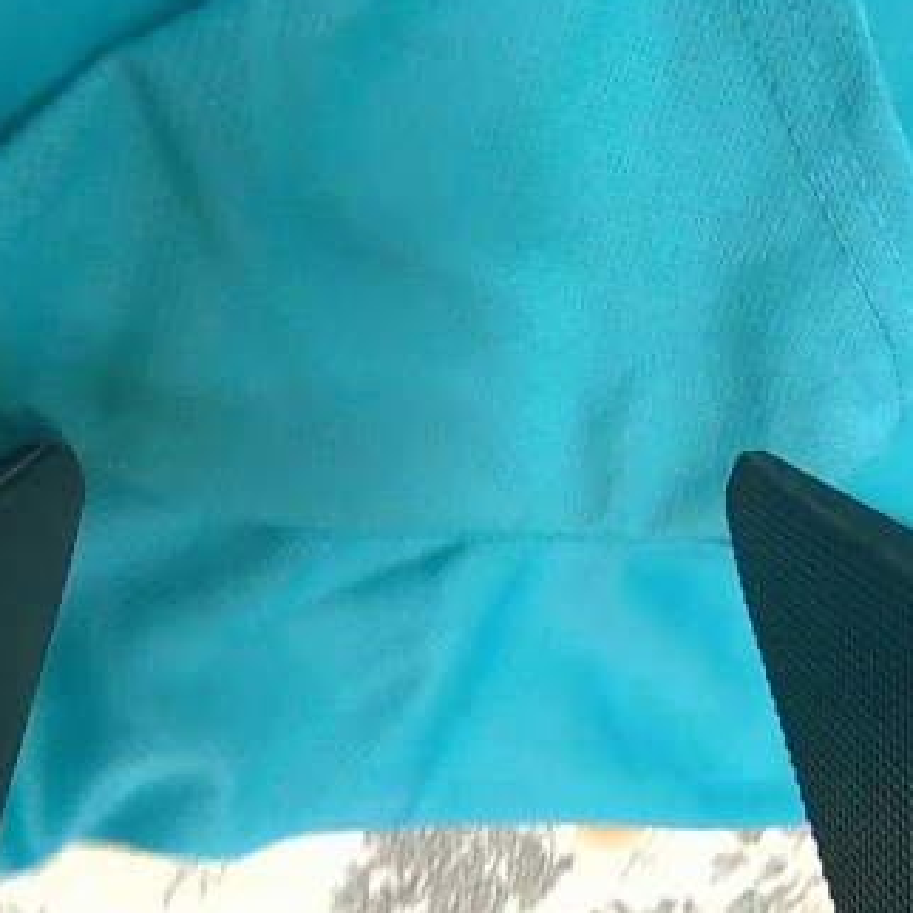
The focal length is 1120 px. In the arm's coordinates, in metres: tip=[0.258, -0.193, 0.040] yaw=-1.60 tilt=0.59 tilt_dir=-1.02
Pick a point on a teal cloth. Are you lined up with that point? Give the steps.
Teal cloth: pixel (307, 83)
Going straight down, the gripper lands at: (320, 391)
Error right in the picture ≈ 0.002 m
Error up in the picture ≈ 0.047 m
Picture right, in the arm's axes = (cos(yaw), sin(yaw)) = (cos(-1.60), sin(-1.60)) = (-0.029, -1.000)
Picture up, in the arm's axes = (-sin(yaw), cos(yaw)) = (1.000, -0.029)
Move = error right · picture right + error up · picture up = 0.002 · (-0.029, -1.000) + 0.047 · (1.000, -0.029) = (0.047, -0.003) m
New position = tip + move = (0.258, -0.193) + (0.047, -0.003) = (0.305, -0.196) m
Distance to move = √(0.047² + (-0.003)²) = 0.047 m
Lined up (within 0.02 m)? 0.047 ≥ 0.02, so no
